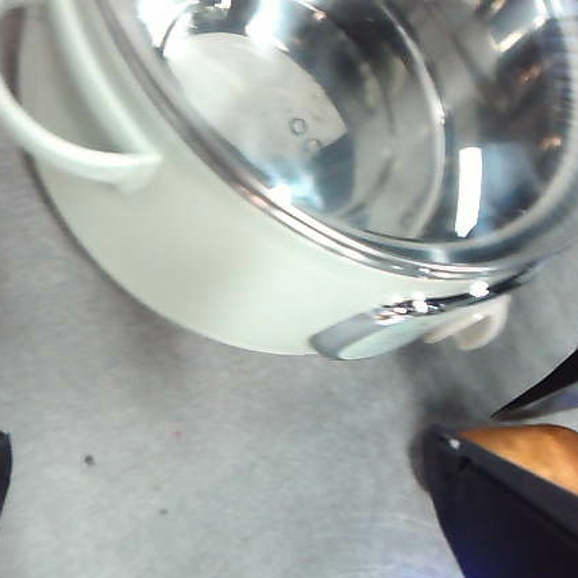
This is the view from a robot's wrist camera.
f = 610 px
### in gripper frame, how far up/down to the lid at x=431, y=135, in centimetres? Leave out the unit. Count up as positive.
5.1

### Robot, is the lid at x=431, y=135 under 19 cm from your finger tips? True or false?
false

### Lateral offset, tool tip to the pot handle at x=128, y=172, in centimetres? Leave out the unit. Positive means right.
-2.8

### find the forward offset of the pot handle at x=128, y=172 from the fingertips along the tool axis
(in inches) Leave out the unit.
3.2

